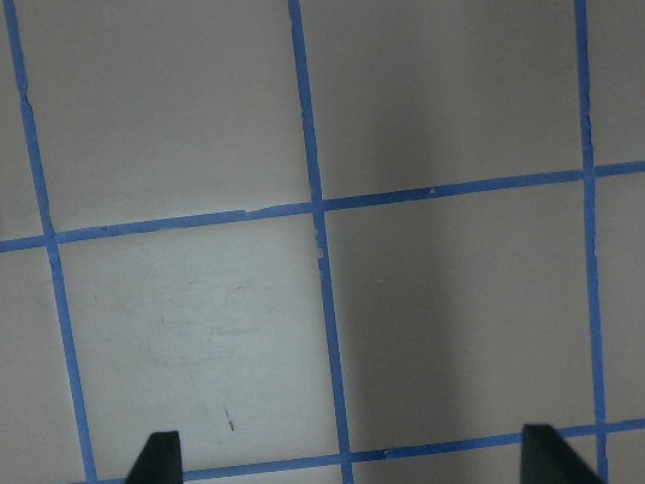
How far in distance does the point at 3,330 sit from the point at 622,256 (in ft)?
1.859

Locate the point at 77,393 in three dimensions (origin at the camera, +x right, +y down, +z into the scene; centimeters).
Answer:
(-22.7, 14.1, 51.0)

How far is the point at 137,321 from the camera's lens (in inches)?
19.82

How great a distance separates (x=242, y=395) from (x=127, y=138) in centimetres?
25.5

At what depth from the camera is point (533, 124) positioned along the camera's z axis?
49.3 cm

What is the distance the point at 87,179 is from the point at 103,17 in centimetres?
14.0

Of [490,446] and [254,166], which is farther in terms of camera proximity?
[490,446]

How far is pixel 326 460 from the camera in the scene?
0.526 meters

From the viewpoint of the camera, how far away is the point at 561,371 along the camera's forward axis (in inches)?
20.54

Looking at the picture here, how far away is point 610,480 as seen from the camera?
0.537m

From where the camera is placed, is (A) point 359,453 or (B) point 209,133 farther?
(A) point 359,453

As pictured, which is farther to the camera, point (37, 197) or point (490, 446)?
point (490, 446)

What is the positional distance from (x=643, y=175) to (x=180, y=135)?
410mm

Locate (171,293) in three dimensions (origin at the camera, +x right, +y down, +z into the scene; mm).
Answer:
(-137, 47, 501)

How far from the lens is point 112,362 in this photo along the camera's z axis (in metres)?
0.507

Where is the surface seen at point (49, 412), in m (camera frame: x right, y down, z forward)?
(-0.254, 0.159, 0.511)

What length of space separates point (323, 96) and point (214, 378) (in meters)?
0.274

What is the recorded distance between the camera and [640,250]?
0.510 m

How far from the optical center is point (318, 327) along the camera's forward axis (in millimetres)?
510

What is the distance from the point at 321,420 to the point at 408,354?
0.103 metres

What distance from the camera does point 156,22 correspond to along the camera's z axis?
472 mm
